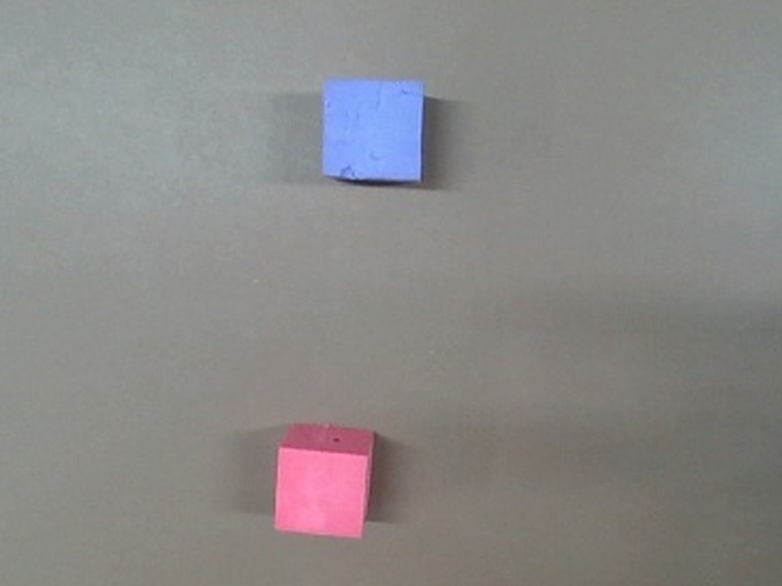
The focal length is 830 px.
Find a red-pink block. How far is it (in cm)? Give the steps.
Position in the image: (323, 458)
Edges: (317, 532), (328, 426)
Apparent span = √((328 - 317)² + (532 - 426)²) = 107 px
Real span ≈ 7.6 cm
Depth = focal length · real span / apparent span = 830 · 7.6 / 107 = 59.0 cm
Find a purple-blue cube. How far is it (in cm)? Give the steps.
Position in the image: (372, 116)
Edges: (373, 80), (373, 180)
Apparent span = 180 - 80 = 100 px
Real span ≈ 6.0 cm
Depth = focal length · real span / apparent span = 830 · 6.0 / 100 = 49.8 cm
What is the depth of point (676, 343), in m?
0.589
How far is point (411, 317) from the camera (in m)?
0.590
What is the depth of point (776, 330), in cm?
58.5
